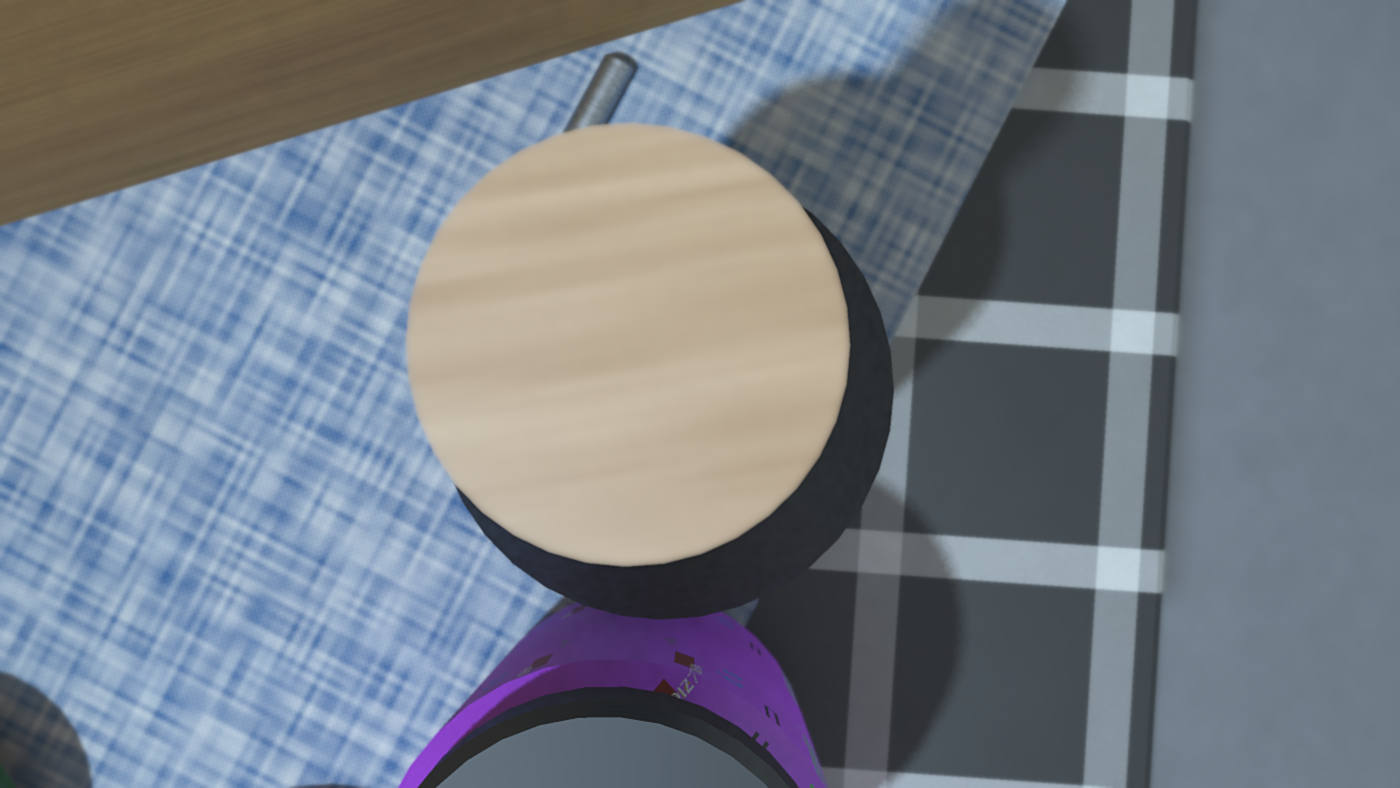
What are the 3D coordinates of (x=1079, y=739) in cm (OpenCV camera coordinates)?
(8.5, 7.7, 33.2)

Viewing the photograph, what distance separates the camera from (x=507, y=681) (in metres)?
0.23

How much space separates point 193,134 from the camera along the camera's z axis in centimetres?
30.9

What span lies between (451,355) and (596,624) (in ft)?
0.57

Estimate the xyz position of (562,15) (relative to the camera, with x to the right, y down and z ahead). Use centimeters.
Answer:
(-2.8, -7.7, 30.5)

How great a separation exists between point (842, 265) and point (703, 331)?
0.291 feet

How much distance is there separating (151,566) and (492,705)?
14.2cm

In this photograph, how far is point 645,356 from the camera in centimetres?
10.1

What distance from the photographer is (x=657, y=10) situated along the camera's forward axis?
1.054 feet

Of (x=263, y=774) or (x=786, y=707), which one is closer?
(x=786, y=707)

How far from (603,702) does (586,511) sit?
0.11m

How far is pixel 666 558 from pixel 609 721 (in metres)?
0.11

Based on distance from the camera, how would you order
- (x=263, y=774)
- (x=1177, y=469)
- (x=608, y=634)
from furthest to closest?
(x=1177, y=469)
(x=263, y=774)
(x=608, y=634)

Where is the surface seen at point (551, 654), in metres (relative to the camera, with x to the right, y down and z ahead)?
(-0.024, 0.042, 0.239)

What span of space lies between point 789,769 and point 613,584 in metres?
0.06

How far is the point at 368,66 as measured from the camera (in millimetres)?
299

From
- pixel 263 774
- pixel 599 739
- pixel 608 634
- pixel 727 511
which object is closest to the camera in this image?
pixel 727 511

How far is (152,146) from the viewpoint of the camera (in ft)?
1.01

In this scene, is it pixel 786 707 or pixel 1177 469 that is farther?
pixel 1177 469

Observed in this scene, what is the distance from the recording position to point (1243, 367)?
126.9 cm

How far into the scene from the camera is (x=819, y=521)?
18.0 cm

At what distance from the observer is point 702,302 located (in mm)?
101

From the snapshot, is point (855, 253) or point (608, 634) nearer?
point (608, 634)
